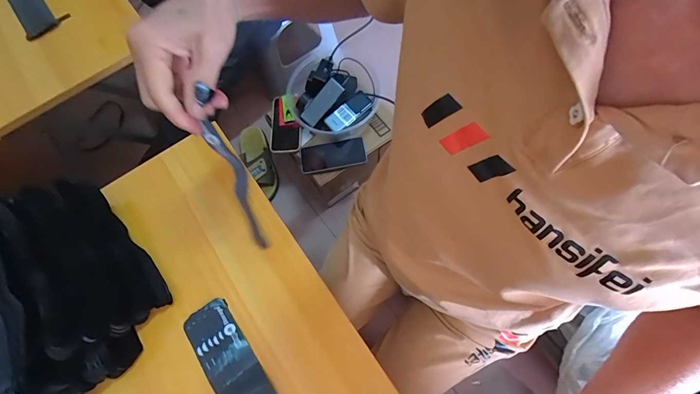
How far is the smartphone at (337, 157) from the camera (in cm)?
83.7
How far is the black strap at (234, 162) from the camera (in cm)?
34.1
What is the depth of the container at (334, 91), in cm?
83.7
